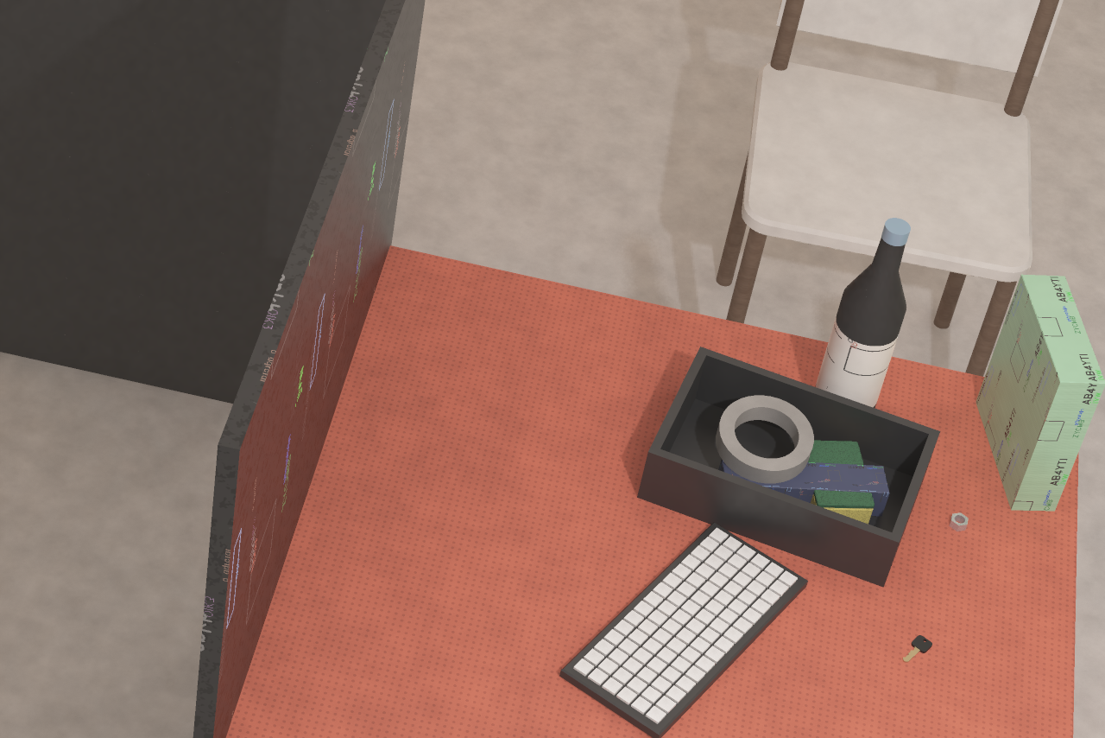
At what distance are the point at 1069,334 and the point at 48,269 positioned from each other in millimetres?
1656

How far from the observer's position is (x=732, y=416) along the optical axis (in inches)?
119.32

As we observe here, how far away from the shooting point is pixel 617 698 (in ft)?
9.109

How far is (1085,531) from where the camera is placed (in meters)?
4.158

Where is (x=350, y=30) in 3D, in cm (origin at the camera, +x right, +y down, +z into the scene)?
(-27.7, -46.2, 357.3)

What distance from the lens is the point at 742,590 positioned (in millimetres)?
2917

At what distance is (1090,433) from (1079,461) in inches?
3.04

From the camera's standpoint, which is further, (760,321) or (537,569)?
(760,321)

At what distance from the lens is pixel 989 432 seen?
317.3 cm

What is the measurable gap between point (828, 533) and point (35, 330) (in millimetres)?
1579

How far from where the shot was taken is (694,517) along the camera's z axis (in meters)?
3.007

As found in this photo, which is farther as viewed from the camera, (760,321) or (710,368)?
(760,321)

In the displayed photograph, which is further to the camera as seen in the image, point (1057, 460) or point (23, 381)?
point (23, 381)

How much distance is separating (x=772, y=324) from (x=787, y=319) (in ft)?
0.108

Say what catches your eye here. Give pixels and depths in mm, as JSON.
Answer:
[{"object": "keyboard", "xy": [684, 631], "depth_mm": 2856}, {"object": "nut", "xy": [957, 524], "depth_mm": 3050}]

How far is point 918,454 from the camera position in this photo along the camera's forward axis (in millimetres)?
3085

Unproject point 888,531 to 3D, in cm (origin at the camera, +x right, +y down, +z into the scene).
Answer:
(37.7, 18.3, 293.2)

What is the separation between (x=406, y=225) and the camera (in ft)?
14.631
